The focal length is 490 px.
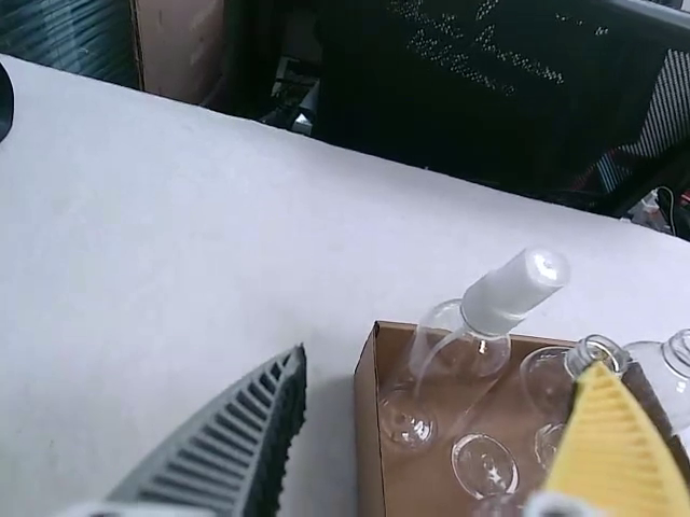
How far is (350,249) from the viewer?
15.23 inches

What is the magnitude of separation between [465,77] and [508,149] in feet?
0.377

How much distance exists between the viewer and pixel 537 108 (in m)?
0.558

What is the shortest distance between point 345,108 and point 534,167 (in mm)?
259

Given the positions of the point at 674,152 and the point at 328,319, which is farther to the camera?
the point at 674,152

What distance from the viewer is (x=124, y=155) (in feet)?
1.341

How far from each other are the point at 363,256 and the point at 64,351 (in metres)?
0.211

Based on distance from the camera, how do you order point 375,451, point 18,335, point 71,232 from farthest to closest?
point 71,232 → point 18,335 → point 375,451

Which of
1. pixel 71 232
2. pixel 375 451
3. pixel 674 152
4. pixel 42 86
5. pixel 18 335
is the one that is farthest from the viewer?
pixel 674 152

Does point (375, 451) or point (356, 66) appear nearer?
point (375, 451)

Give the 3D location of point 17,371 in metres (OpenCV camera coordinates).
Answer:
(-0.177, 0.060, 0.263)

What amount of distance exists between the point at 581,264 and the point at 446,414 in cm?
24.8

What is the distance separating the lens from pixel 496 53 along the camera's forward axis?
1.695 feet

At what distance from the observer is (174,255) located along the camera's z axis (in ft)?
1.125

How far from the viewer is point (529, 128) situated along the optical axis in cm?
58.4

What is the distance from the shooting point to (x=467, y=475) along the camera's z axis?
0.265m

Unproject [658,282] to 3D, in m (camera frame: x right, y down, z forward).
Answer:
(0.280, 0.020, 0.438)

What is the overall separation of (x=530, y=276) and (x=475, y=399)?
0.091 metres

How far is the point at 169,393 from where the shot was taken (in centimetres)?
26.9

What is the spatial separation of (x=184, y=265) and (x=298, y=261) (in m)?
0.081

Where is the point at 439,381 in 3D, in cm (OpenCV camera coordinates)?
(4.3, 5.6, 22.6)

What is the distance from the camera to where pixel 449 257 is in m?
0.405

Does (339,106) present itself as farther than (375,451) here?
Yes
